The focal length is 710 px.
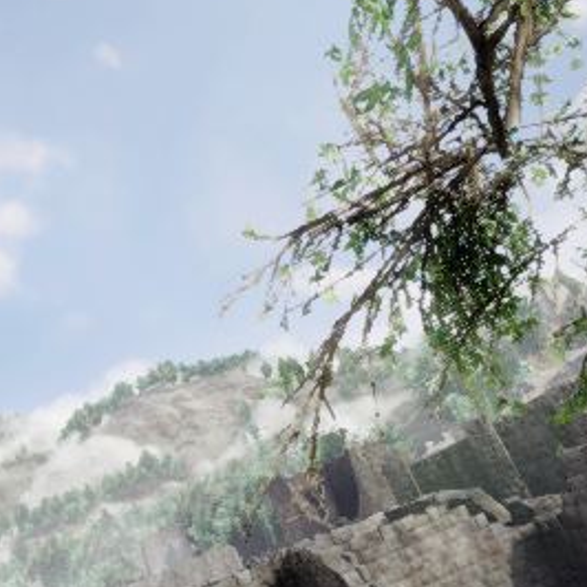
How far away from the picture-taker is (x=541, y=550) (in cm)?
2704

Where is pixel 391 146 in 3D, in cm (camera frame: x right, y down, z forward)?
(36, -59, 285)

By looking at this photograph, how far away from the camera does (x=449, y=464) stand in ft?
124

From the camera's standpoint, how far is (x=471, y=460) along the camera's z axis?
37.2 m

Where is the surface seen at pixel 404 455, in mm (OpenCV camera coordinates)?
(5353, 8337, 39230)

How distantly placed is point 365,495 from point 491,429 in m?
11.3

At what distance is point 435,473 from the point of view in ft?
125

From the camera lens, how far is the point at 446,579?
2520cm

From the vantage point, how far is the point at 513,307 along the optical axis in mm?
3103

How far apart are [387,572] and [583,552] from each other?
21.8 feet

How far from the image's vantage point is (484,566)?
25.9 metres

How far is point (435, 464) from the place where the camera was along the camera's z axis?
38143 mm

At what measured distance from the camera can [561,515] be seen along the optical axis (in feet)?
86.5

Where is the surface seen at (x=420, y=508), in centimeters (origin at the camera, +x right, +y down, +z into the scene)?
(512, 927, 3303)
